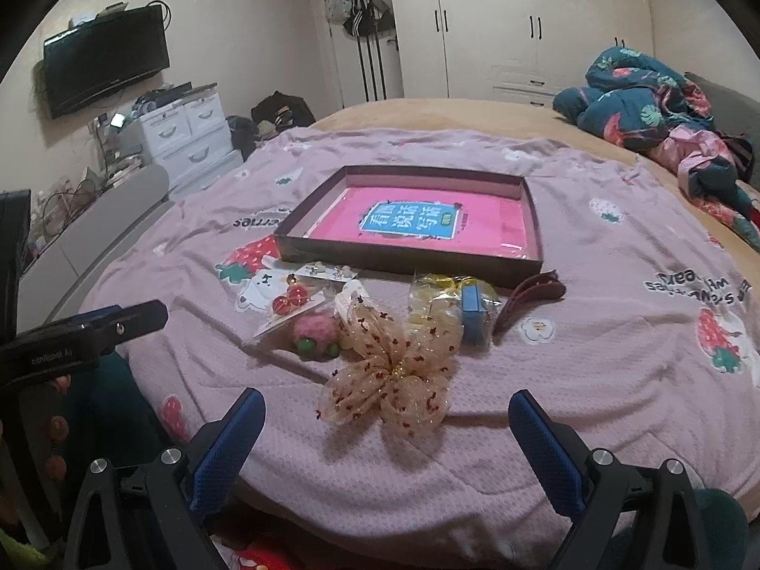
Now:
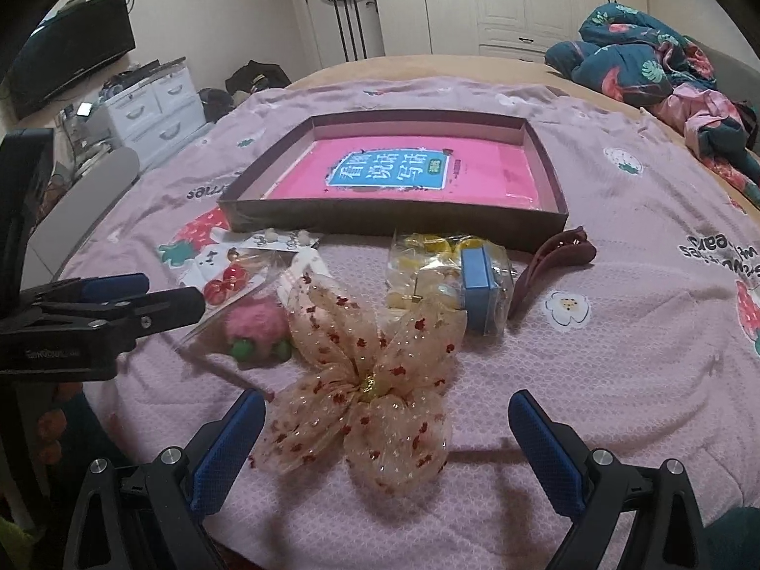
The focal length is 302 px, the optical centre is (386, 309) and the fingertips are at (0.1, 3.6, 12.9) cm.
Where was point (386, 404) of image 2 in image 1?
[409, 380]
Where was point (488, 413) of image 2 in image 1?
[476, 394]
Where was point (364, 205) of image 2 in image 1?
[392, 250]
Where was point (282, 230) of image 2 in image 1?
[328, 264]
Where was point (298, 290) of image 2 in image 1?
[353, 307]
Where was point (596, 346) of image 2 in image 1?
[557, 355]
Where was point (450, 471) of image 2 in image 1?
[449, 431]
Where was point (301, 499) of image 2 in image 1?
[343, 453]
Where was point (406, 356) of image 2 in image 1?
[423, 350]
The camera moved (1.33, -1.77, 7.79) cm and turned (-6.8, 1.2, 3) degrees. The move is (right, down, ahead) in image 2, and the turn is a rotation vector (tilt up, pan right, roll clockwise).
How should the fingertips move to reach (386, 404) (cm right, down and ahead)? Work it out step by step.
Same point in image 1: (409, 380)
Lens distortion: small
Without the rotation = (409, 380) rotated by (6.8, -1.2, -3) degrees = (405, 342)
Disparity in y = 342 - 404 = -62 px
Pixels from centre = 342 - 309 = 33 px
Depth = (focal length · move down - pixels from centre · move ahead) / disparity = (302 · (-1.77) - 33 · 7.79) / (-62) = (-534.54 - 257.07) / (-62) = -791.61 / (-62) = 12.8 cm
Right of the camera ≈ 0.0 cm
Down from the camera ≈ 4.2 cm
Offset = (right, down, depth) - fingertips = (0.0, 4.2, 12.8) - (0.1, 3.6, 12.9) = (-0.1, 0.6, -0.1) cm
Between the fingers? yes
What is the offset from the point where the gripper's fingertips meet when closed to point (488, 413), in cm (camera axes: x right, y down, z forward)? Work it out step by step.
Same point in image 1: (476, 394)
Lens distortion: small
Without the rotation = (476, 394) rotated by (6.8, -1.2, -3) degrees = (470, 352)
Disparity in y = 352 - 413 = -61 px
Pixels from centre = 352 - 309 = 43 px
Depth = (focal length · move down - pixels from centre · move ahead) / disparity = (302 · (-1.77) - 43 · 7.79) / (-61) = (-534.54 - 334.97) / (-61) = -869.51 / (-61) = 14.3 cm
Right of the camera ≈ 5.3 cm
Down from the camera ≈ 5.4 cm
Offset = (right, down, depth) - fingertips = (5.3, 5.4, 14.3) - (0.1, 3.6, 12.9) = (5.2, 1.8, 1.4) cm
Between the fingers? no
